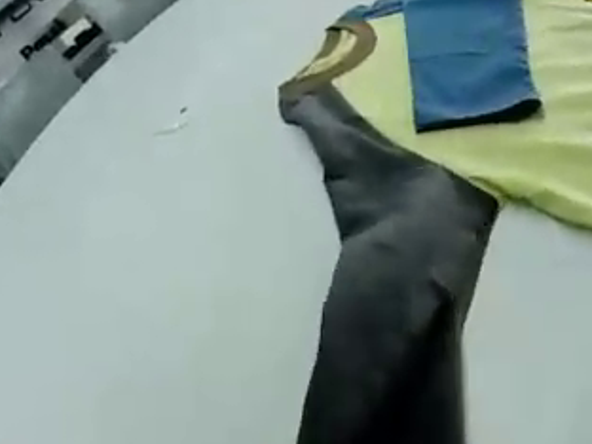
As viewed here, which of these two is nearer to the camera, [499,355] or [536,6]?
[499,355]

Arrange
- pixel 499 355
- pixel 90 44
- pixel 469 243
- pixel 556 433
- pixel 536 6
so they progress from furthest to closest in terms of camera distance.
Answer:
pixel 90 44 > pixel 536 6 > pixel 469 243 > pixel 499 355 > pixel 556 433

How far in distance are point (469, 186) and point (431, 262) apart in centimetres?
5.2

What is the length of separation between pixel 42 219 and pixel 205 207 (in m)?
0.307

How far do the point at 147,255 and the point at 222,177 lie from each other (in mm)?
84

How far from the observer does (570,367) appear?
132mm

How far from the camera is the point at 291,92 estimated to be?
34.1 cm

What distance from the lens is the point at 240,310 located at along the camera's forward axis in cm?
22.3

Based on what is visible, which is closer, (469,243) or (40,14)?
(469,243)

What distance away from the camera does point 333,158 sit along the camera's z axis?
10.17 inches

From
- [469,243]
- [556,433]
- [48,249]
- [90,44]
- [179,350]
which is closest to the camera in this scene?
[556,433]

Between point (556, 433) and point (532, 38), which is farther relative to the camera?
point (532, 38)

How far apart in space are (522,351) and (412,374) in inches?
1.98

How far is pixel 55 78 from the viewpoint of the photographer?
1.579m

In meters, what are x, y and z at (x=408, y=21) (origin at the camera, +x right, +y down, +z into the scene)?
(0.112, -0.206, 0.361)

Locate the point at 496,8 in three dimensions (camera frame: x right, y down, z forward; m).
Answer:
(0.197, -0.224, 0.328)

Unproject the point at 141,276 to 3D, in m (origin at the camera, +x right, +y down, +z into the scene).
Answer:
(-0.115, 0.037, 0.283)

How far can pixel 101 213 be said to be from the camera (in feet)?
1.228

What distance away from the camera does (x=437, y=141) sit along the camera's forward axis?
23.9 centimetres

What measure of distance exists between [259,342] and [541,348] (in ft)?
0.461

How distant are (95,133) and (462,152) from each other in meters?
0.522

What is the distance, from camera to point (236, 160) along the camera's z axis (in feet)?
1.051

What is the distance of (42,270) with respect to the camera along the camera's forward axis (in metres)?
0.371
